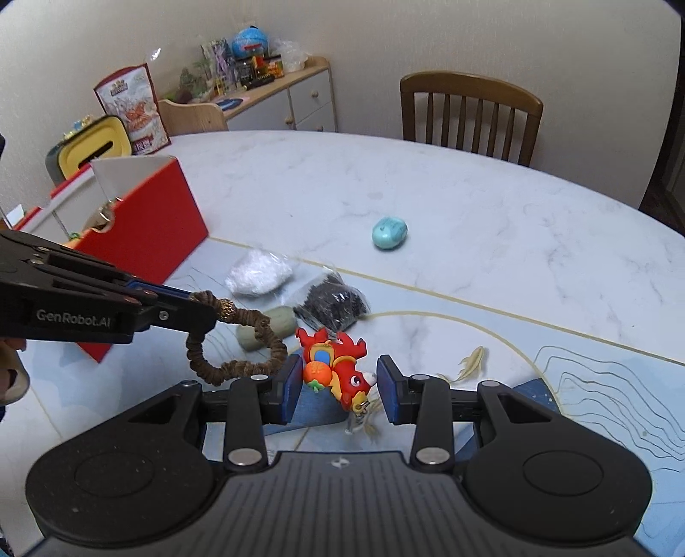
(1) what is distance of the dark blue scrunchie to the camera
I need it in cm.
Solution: No dark blue scrunchie in view, so I can't say.
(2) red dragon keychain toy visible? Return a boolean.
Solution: True
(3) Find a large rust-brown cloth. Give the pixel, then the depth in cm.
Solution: I can't see the large rust-brown cloth here.
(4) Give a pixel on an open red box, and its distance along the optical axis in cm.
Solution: (150, 232), 28.4 cm
